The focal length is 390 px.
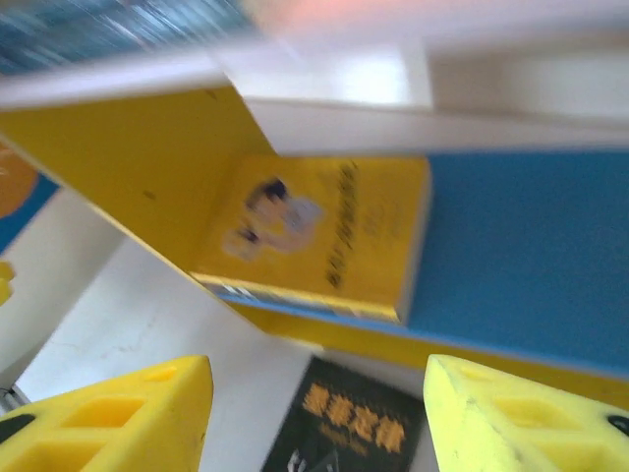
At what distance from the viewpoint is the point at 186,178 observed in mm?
373

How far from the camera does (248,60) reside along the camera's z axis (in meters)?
0.125

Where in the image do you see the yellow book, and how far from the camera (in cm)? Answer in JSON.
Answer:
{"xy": [324, 236], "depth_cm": 34.5}

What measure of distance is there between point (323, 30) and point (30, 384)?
780 millimetres

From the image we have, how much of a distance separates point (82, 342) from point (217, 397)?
1.006 feet

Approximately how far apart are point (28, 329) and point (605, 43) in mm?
993

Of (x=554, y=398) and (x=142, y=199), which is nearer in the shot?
(x=554, y=398)

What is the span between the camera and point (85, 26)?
137 millimetres

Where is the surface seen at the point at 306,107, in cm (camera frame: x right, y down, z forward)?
(-1.3, -25.8, 77.6)

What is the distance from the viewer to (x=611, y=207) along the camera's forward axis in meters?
0.306

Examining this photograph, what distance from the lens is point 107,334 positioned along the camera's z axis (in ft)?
2.096

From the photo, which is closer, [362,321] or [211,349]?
[362,321]

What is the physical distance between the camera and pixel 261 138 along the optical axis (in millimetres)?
474

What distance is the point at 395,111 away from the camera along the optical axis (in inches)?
26.58

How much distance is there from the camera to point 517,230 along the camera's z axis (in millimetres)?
326

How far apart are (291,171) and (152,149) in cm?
13.3

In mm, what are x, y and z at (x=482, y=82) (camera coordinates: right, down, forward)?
(246, -223, 556)

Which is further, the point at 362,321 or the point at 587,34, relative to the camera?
the point at 587,34
